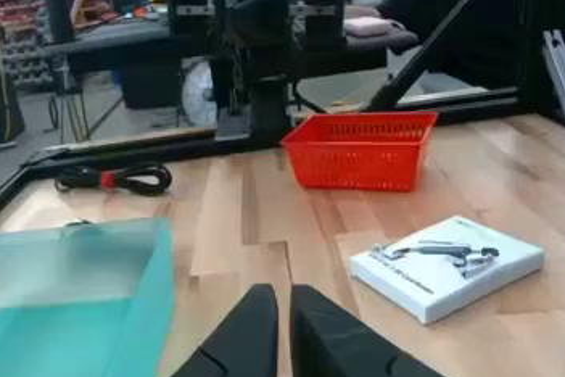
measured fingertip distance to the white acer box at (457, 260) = 375 mm
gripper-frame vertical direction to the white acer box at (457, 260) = down
